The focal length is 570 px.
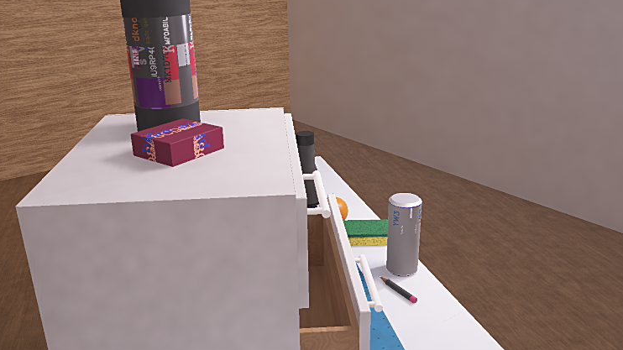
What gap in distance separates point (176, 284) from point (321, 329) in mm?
171

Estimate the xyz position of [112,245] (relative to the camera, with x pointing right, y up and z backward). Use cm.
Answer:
(-20.2, -7.2, -57.3)

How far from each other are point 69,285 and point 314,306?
39.4 centimetres

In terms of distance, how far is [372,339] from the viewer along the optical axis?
809 millimetres

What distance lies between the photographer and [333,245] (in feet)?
2.738

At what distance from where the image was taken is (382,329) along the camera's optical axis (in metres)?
0.831

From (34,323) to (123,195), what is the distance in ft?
6.760

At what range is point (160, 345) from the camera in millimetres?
620

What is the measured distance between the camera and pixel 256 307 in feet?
2.010

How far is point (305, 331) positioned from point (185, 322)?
0.437 feet

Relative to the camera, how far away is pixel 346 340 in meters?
0.648

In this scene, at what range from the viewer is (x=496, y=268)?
2.690 meters

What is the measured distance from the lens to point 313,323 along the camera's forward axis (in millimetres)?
831

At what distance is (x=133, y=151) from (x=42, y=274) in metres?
0.183

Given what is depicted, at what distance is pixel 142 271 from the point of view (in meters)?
0.586

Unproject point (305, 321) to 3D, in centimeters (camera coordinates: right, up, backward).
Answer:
(-0.9, -21.5, -83.5)

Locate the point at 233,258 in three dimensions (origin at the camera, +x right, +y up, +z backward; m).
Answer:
(-0.081, -0.086, -0.589)
